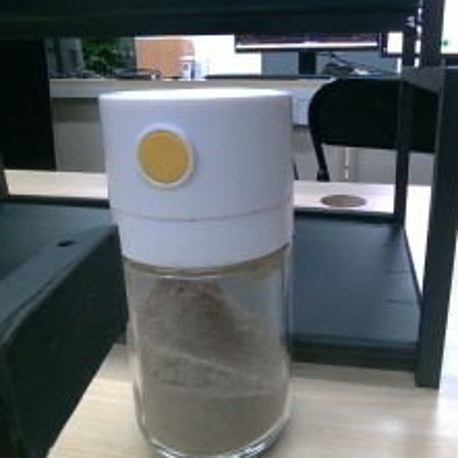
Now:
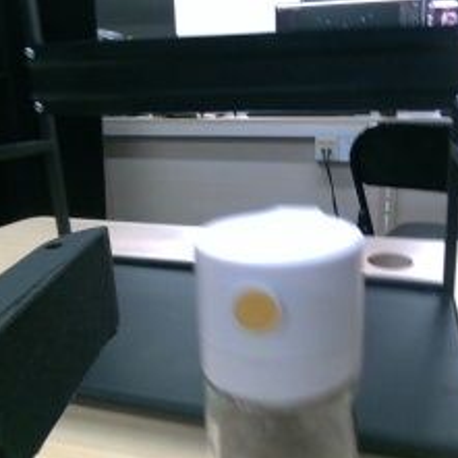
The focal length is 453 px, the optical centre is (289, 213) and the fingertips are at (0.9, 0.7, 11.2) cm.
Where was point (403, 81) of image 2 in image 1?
[352, 0]
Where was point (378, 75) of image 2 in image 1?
out of view
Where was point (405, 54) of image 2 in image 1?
out of view
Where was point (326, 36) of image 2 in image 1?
out of view
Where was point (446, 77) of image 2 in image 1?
out of view
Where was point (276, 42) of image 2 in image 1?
out of view
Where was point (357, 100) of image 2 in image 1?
[305, 19]
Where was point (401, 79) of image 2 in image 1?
out of view
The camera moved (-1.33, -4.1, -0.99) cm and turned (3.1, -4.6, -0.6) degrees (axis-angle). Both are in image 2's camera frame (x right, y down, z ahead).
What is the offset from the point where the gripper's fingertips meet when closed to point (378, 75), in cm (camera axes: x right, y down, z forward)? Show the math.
Match in image 1: out of view, so can't triangulate
Estimated depth ≈ 33.1 cm
Right of the camera = (x - centre x) * depth / focal length = (378 - 289) * 33.1 / 453 = 6.5 cm
Down from the camera = (y - centre y) * depth / focal length = (75 - 213) * 33.1 / 453 = -10.1 cm
From the fingertips = (right, down, depth) - fingertips = (6.5, -10.1, 33.1) - (0.9, 0.7, 11.2) = (5.6, -10.8, 21.9) cm
Would closing now pinch that exact spot? no
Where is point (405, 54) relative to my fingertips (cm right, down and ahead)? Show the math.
Match in image 1: out of view, so can't triangulate
Estimated depth ≈ 32.2 cm
Right of the camera = (x - centre x) * depth / focal length = (405 - 289) * 32.2 / 453 = 8.2 cm
Down from the camera = (y - centre y) * depth / focal length = (54 - 213) * 32.2 / 453 = -11.3 cm
From the fingertips = (right, down, depth) - fingertips = (8.2, -11.3, 32.2) - (0.9, 0.7, 11.2) = (7.3, -12.0, 21.0) cm
Would closing now pinch that exact spot? no
